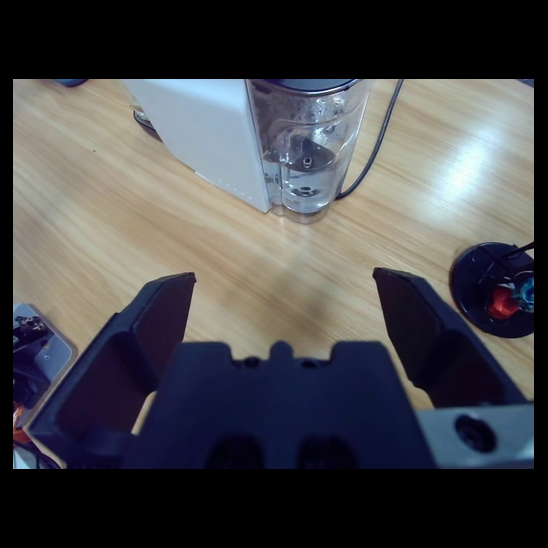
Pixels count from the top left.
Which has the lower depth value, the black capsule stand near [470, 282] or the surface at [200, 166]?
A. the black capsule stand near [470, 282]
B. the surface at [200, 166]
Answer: A.
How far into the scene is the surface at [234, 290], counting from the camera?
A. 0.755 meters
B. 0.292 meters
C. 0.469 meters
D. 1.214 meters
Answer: B.
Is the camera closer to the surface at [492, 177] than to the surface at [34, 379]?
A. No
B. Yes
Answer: A.
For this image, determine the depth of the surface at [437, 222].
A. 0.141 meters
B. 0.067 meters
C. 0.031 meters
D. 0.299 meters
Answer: D.
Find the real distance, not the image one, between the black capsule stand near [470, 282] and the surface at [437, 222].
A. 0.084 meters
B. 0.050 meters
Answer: A.
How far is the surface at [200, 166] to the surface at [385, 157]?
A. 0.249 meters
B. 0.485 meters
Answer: A.
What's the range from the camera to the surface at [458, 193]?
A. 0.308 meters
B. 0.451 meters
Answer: A.
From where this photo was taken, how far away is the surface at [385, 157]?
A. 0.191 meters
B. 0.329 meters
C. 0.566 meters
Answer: B.
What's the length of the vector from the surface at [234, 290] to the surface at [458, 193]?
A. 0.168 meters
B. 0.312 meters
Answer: B.
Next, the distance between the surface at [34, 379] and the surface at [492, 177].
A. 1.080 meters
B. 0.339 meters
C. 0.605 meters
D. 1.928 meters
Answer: C.
